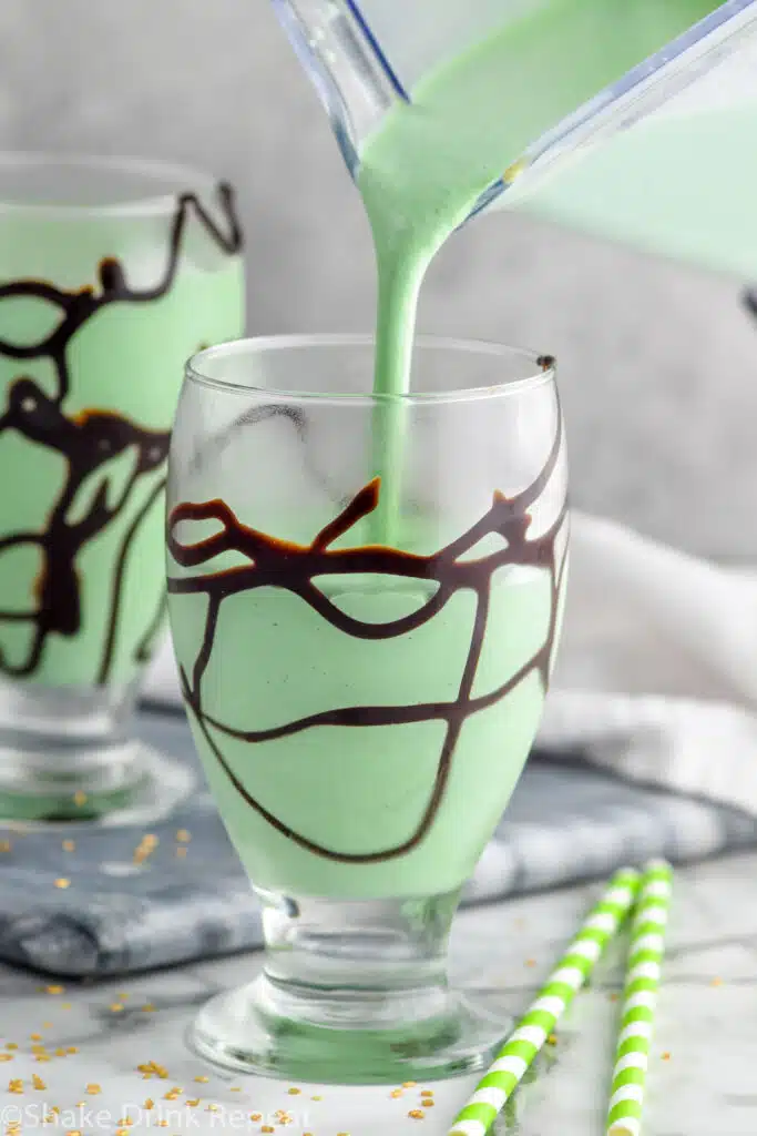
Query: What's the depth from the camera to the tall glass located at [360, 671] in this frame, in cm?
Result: It's about 56.4 centimetres away.
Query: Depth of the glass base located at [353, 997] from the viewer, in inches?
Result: Approximately 23.4 inches.
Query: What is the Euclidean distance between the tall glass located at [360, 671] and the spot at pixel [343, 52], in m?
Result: Approximately 0.132 metres.
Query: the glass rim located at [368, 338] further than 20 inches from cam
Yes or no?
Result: Yes
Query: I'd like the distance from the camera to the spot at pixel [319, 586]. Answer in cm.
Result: Somewhere near 55.9 centimetres.
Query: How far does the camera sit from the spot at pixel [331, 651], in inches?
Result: 22.1 inches, roughly.
